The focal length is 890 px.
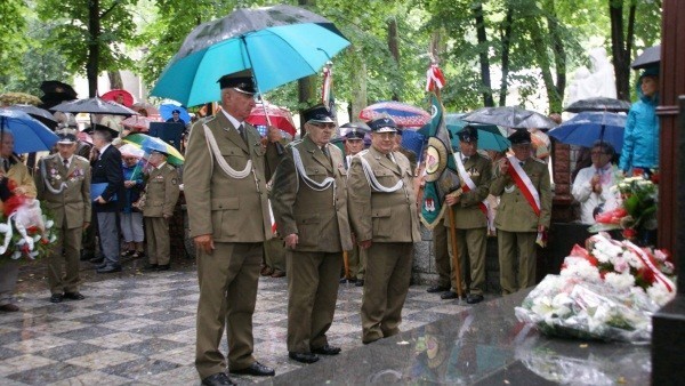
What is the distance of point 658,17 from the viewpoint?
611 inches

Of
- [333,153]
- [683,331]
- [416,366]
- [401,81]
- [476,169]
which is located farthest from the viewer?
[401,81]

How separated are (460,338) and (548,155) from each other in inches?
291

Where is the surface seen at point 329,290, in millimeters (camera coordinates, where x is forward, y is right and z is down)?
(7703, -114, 849)

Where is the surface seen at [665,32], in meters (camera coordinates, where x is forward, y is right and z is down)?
(4.56, 1.66, -0.83)

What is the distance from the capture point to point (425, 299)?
10.8 metres

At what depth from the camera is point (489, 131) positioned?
11133 mm

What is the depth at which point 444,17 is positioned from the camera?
14.8m

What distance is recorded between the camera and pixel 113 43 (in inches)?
750

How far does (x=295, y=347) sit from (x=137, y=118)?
12360 millimetres

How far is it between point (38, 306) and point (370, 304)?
461 cm

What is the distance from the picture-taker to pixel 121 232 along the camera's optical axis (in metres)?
14.6

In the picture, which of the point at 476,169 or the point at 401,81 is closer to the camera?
the point at 476,169

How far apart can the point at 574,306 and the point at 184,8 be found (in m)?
14.7

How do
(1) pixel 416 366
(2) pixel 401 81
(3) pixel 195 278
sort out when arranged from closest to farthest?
(1) pixel 416 366
(3) pixel 195 278
(2) pixel 401 81

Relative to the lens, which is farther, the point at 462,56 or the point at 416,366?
the point at 462,56

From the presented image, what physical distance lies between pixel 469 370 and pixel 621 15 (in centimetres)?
1114

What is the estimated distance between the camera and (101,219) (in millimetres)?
13273

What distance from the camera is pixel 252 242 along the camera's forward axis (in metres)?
6.52

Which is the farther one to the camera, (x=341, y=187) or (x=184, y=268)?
(x=184, y=268)

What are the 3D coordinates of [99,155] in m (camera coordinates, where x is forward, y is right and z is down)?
(13.14, -3.60, -0.55)

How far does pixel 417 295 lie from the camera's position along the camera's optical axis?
11.2 metres

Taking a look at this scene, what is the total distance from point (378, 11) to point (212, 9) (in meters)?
4.31
